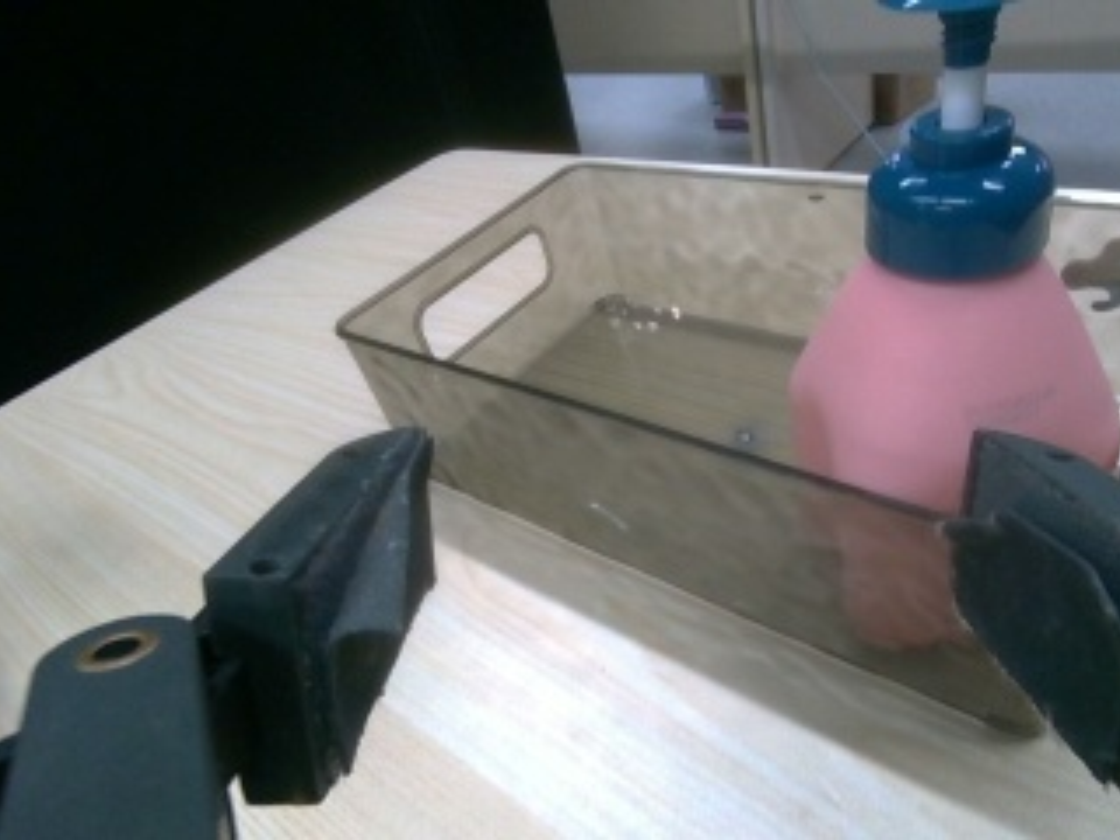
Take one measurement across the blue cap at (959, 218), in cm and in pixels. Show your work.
Real size ≈ 2.9 cm
Edge pixels: (959, 131), (959, 278)
Apparent size = 278 - 131 = 147 px
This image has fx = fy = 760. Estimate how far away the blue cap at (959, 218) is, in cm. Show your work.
Depth = focal length × real size / apparent size = 760 × 2.9 / 147 = 15.0 cm
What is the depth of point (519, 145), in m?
1.454
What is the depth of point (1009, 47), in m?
1.386
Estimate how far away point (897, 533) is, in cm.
17.2
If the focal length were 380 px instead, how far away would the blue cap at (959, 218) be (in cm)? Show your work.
Depth = focal length × real size / apparent size = 380 × 2.9 / 147 = 7.5 cm
